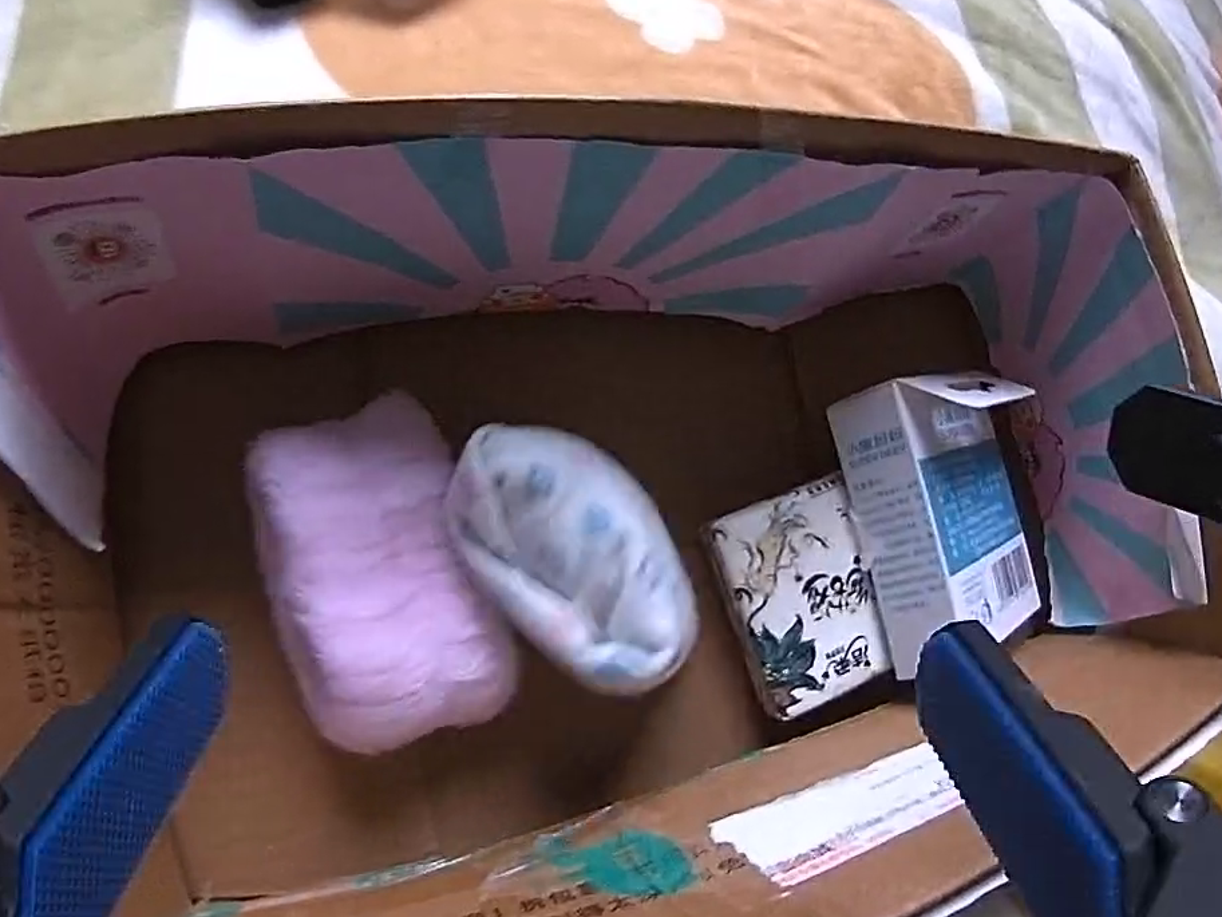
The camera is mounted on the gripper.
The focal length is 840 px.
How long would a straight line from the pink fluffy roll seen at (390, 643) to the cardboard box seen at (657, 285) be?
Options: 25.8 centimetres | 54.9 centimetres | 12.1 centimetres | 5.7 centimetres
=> 12.1 centimetres
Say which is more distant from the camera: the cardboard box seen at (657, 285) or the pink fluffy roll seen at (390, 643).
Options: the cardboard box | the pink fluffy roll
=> the cardboard box
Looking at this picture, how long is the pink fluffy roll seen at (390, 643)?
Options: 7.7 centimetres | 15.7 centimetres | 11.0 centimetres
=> 7.7 centimetres
